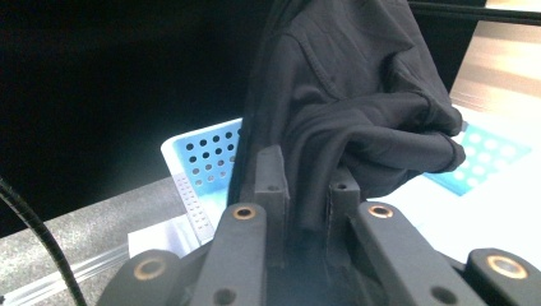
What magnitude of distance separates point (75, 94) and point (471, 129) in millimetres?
1011

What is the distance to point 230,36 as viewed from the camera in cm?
96.8

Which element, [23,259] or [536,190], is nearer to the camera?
[536,190]

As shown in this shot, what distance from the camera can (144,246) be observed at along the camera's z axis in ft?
0.919

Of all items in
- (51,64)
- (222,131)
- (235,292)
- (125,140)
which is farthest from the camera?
(125,140)

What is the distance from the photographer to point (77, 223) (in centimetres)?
129.3

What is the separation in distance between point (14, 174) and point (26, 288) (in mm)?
440

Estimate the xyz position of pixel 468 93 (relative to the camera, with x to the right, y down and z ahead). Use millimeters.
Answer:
(943, -280, 1304)

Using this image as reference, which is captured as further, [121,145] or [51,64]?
[121,145]

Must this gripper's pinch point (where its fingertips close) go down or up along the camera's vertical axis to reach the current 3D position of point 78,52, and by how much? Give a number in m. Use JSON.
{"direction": "up", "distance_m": 0.298}

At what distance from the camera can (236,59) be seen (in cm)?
102.6

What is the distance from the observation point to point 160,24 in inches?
33.60

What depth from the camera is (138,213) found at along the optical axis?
1204 millimetres

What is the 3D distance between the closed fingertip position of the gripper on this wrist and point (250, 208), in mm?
42

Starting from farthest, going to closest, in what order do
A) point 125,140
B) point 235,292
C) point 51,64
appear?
point 125,140 > point 51,64 > point 235,292

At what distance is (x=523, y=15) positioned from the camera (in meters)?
0.842

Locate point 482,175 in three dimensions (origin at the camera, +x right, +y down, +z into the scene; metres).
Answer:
(0.218, 0.023, 0.281)

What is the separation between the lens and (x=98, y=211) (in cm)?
136.2

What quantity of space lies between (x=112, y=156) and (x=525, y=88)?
166.3 cm

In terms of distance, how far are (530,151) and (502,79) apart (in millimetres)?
1257

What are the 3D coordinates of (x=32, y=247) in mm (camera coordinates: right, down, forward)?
(-997, 401, 1156)

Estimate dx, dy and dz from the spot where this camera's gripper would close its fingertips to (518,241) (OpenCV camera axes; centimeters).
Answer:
(22.5, 7.7, 14.7)

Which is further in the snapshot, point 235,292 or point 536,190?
point 536,190

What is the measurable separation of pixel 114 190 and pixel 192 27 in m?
0.721

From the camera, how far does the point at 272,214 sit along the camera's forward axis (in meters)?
0.079

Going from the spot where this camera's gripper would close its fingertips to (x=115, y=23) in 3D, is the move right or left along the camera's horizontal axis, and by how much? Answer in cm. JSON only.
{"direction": "left", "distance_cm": 45.9}

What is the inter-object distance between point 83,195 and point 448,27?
5.014 ft
